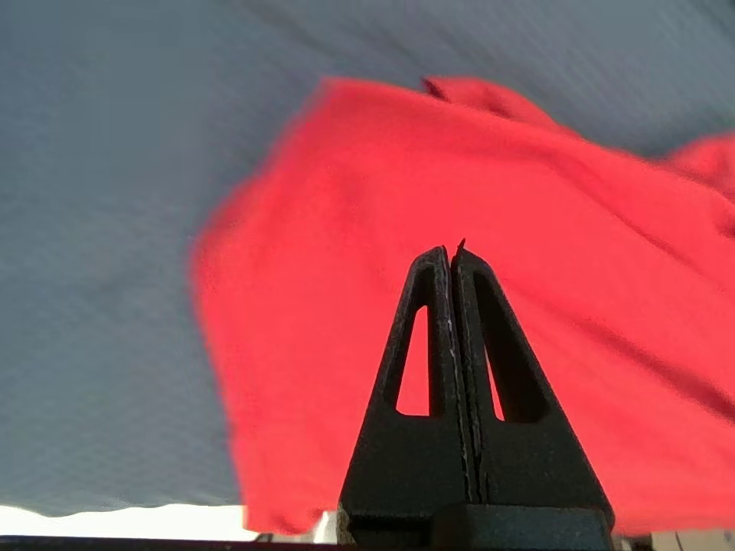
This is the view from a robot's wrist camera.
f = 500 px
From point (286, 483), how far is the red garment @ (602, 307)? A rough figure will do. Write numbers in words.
One hundred eighty-seven millimetres
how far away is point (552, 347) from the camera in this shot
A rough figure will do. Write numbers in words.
Two hundred forty-nine millimetres
